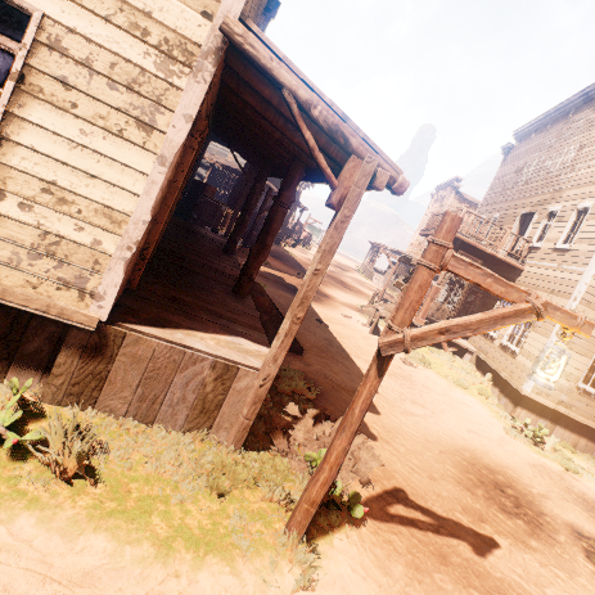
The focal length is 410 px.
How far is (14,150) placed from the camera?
148 inches

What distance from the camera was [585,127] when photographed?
15.1 m

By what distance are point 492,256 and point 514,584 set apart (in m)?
13.3

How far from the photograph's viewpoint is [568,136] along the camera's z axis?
639 inches

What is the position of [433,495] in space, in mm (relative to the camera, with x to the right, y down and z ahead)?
(1992, 2837, 5968)

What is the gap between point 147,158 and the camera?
3968 mm

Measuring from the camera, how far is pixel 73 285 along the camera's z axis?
417 centimetres

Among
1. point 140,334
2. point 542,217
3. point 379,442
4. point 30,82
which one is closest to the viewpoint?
point 30,82

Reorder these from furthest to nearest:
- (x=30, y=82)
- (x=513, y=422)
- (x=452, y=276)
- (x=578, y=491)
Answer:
(x=452, y=276), (x=513, y=422), (x=578, y=491), (x=30, y=82)

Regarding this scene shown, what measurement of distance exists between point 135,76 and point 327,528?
4754 mm

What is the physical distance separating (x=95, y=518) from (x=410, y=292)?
3.08 metres

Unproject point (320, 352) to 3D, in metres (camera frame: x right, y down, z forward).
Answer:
(0.62, 1.32, 10.19)

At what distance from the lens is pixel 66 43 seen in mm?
3576

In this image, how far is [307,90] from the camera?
4037mm

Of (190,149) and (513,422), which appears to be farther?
(513,422)

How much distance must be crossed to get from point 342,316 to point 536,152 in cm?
1331

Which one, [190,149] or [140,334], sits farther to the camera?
[190,149]

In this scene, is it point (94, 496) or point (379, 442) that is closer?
point (94, 496)

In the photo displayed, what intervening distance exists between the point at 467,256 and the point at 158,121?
1934 cm

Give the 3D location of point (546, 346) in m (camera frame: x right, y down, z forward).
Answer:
(2.27, 0.44, 3.57)

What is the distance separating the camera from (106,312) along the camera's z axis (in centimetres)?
429

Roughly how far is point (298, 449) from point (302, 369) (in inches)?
116

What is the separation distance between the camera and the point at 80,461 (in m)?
3.66
